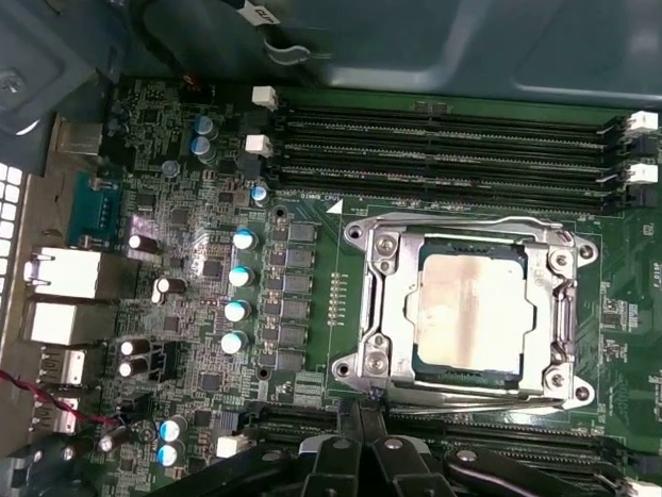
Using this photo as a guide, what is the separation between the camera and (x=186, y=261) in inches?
7.09

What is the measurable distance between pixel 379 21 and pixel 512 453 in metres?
0.17

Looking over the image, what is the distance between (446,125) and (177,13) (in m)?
0.11

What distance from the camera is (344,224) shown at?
179 millimetres

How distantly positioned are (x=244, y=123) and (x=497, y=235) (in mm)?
118

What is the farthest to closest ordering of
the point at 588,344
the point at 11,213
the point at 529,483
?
1. the point at 588,344
2. the point at 11,213
3. the point at 529,483

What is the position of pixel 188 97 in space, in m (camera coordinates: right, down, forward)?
(-0.064, -0.068, 0.189)

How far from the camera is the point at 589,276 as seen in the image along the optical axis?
17.2 centimetres

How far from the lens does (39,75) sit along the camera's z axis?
0.12 metres

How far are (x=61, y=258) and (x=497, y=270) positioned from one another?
16.4 cm

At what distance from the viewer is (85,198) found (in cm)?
17.6

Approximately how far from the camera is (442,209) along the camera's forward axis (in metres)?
0.18

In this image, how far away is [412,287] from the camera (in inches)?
6.59

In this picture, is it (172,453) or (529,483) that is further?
(172,453)

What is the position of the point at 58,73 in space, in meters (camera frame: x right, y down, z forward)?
(-0.084, -0.054, 0.129)

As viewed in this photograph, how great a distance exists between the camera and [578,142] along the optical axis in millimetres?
177

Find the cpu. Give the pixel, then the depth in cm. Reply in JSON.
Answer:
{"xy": [472, 311], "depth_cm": 16.4}

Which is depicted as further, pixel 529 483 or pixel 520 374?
pixel 520 374
